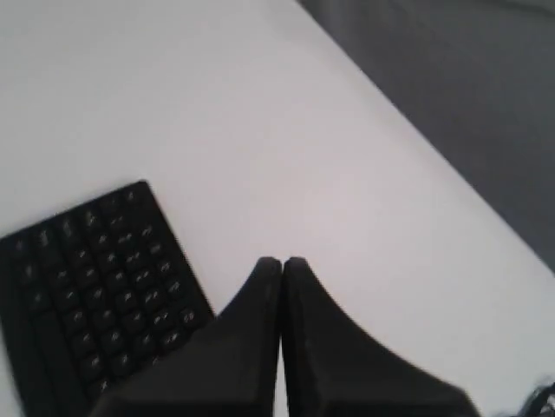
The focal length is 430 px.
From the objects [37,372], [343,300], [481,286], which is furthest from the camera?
[481,286]

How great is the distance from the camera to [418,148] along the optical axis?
51.9 centimetres

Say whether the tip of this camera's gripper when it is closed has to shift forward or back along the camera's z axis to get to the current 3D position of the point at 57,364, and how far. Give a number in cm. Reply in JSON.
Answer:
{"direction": "forward", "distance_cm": 20.6}

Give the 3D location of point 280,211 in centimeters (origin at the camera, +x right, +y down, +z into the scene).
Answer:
(0.4, 2.1, 44.2)

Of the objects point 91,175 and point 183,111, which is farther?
point 183,111

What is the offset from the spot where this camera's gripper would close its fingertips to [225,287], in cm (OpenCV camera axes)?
(-4.9, 5.5, 27.4)

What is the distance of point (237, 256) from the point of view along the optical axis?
41.1 centimetres

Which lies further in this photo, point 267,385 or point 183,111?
point 183,111

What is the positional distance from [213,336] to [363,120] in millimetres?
482

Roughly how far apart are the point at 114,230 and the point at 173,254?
58 mm

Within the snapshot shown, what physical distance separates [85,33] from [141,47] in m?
0.07

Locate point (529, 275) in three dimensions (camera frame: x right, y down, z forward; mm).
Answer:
(265, 88, 452)

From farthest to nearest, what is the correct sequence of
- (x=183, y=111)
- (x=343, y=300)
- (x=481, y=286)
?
1. (x=183, y=111)
2. (x=481, y=286)
3. (x=343, y=300)

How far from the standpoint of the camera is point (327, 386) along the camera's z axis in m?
0.06

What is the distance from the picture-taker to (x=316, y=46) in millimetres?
581

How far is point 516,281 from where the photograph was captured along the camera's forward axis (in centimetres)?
44.6

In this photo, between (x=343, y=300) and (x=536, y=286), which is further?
(x=536, y=286)

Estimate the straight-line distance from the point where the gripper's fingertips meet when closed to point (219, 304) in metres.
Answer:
0.28

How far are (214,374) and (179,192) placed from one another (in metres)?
0.39

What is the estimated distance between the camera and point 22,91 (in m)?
0.47

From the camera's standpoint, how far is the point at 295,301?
9.1 cm

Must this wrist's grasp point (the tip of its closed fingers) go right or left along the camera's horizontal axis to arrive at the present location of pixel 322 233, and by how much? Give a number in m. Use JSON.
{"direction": "right", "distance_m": 0.045}

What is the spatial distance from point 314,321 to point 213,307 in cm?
31.9

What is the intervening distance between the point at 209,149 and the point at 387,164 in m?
0.20

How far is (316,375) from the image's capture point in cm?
6.0

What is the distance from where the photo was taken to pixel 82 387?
31.9 cm

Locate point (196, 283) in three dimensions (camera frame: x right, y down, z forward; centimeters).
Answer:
(-7.0, 8.0, 37.3)
